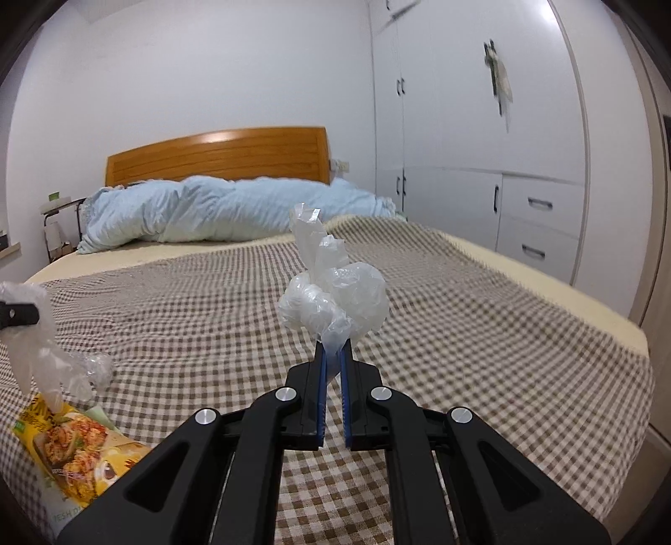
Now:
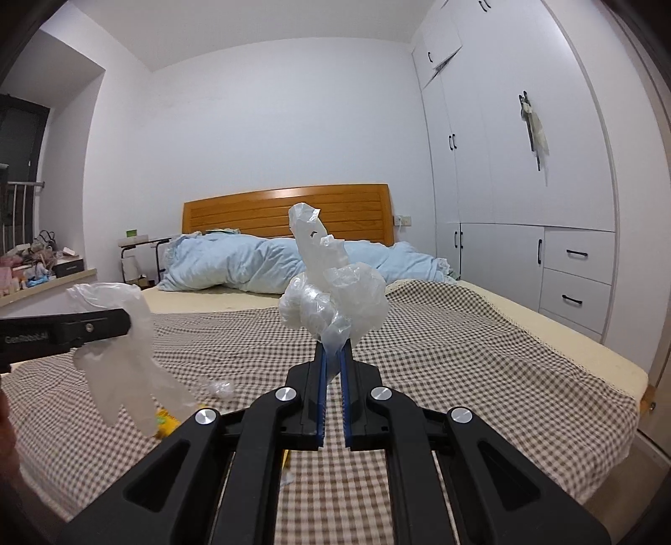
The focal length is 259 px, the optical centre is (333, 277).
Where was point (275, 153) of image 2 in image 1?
[206, 96]
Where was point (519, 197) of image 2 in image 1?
[474, 142]
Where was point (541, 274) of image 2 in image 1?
[497, 222]
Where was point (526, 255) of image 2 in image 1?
[479, 202]
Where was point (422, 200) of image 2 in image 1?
[363, 146]
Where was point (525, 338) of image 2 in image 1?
[505, 282]
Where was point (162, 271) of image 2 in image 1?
[82, 233]
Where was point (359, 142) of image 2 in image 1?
[297, 84]
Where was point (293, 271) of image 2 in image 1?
[212, 210]
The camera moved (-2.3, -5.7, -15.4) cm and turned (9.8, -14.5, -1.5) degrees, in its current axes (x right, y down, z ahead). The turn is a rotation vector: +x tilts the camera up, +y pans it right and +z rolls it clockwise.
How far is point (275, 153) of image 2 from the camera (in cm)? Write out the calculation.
In image 1: (206, 96)
Lens distortion: too large to triangulate
Depth by eye ≈ 195.7 cm
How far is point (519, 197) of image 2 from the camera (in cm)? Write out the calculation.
In image 1: (474, 142)
Lens distortion: too large to triangulate
Depth by eye ≈ 104.9 cm
